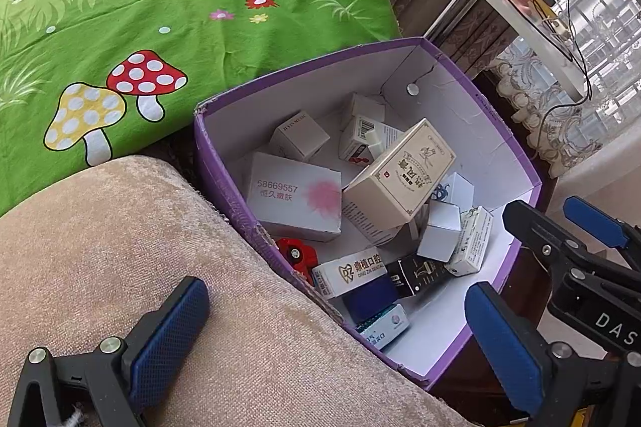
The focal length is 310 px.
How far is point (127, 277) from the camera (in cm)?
8.7
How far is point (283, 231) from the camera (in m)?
0.261
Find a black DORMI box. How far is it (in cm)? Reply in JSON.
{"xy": [412, 273], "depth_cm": 28.4}
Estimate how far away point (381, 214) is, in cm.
26.3
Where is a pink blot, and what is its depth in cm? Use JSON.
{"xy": [322, 194], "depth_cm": 28.3}
